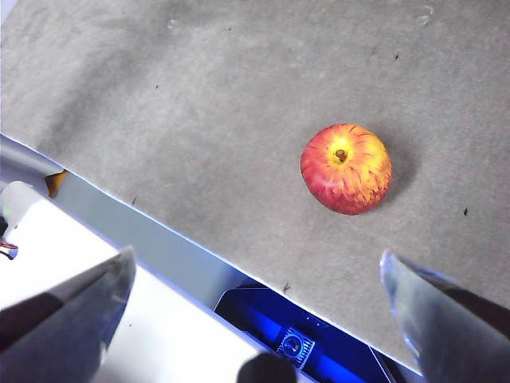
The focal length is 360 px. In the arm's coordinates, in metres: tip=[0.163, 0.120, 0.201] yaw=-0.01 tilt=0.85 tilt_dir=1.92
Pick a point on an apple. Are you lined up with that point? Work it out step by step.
Apple: pixel (347, 167)
Spot straight below the gripper: (344, 308)
Error right in the image ≈ 0.021 m
Error up in the image ≈ 0.094 m
Image right, in the arm's axes = (cos(yaw), sin(yaw)) = (cos(-0.01), sin(-0.01)) = (1.000, -0.010)
Image up, in the arm's axes = (-sin(yaw), cos(yaw)) = (0.010, 1.000)
Move = error right × image right + error up × image up = 0.021 × (1.000, -0.010) + 0.094 × (0.010, 1.000) = (0.022, 0.094) m
Goal = tip + move = (0.163, 0.120) + (0.022, 0.094) = (0.185, 0.214) m
Length of the move = √(0.022² + 0.094²) = 0.097 m
Lined up (within 0.02 m)? 0.097 ≥ 0.02, so no
